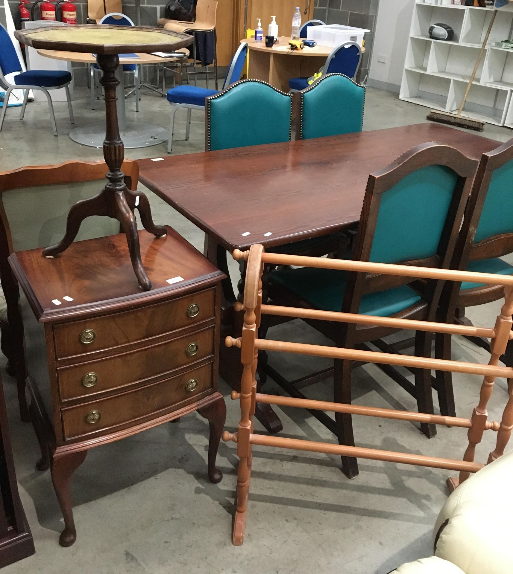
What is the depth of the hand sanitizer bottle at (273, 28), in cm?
532.4
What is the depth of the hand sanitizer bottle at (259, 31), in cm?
563.3
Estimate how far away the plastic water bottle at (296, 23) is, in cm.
552.7
